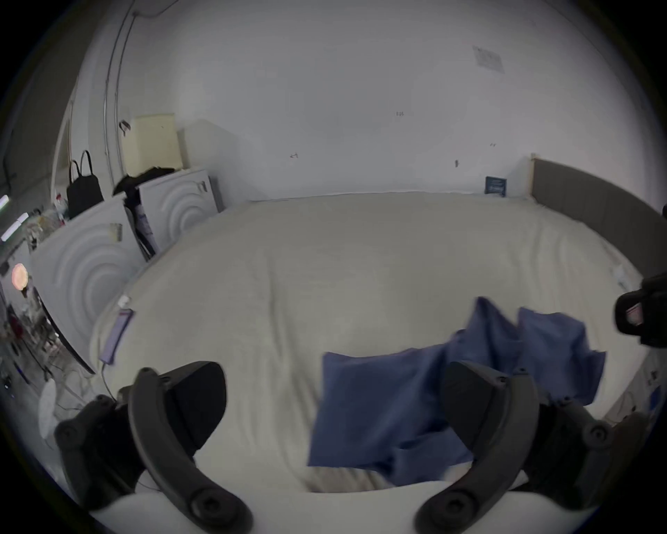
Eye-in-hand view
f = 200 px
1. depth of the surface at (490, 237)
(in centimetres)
Roughly 43.2 cm
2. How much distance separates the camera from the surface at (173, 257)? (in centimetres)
Roughly 56.3 cm
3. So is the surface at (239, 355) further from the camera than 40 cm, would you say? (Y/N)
N
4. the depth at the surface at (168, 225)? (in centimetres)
Roughly 78.0 cm
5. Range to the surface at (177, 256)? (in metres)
Roughly 0.563 m
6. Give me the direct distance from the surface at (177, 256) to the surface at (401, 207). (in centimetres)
Roughly 85.6 cm
